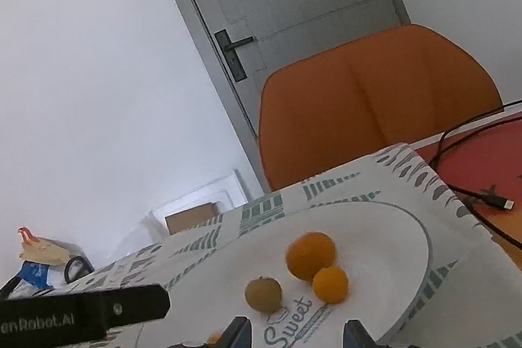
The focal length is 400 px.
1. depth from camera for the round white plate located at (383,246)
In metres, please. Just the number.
0.269
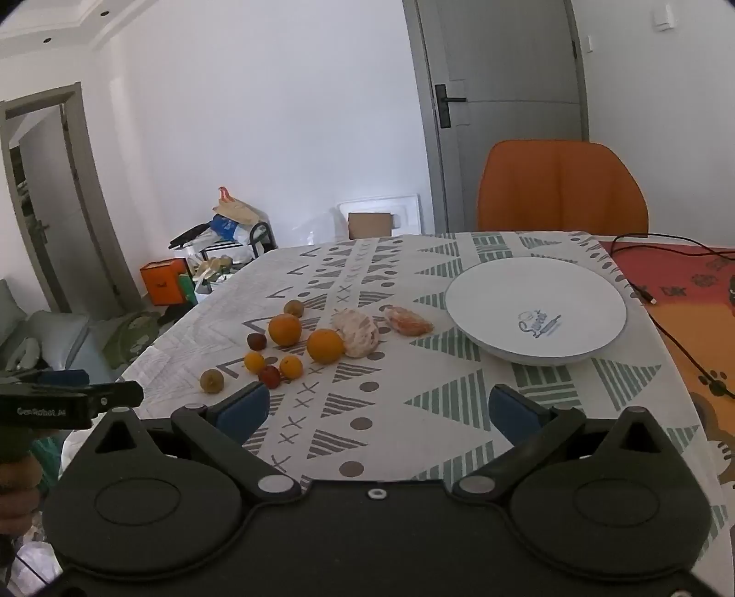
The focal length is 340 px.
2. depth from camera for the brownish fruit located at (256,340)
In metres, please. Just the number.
0.406
